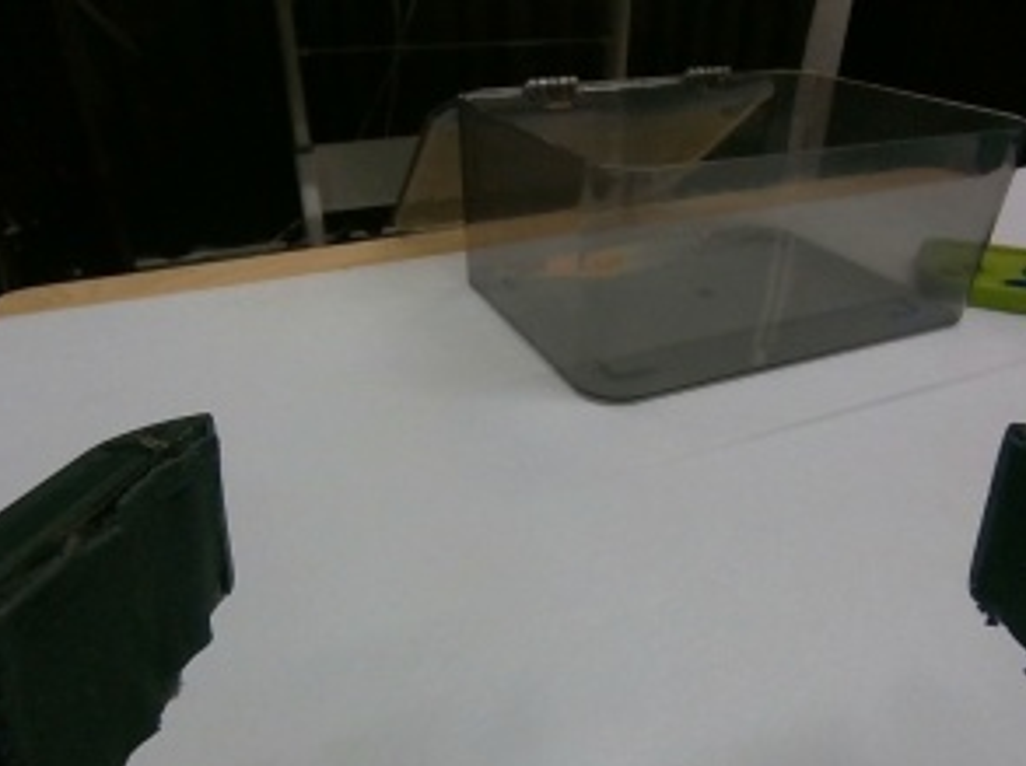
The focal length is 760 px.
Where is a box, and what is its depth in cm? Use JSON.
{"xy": [716, 215], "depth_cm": 28.9}
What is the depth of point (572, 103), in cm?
42.1
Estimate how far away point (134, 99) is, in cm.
142.6
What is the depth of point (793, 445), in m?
0.30
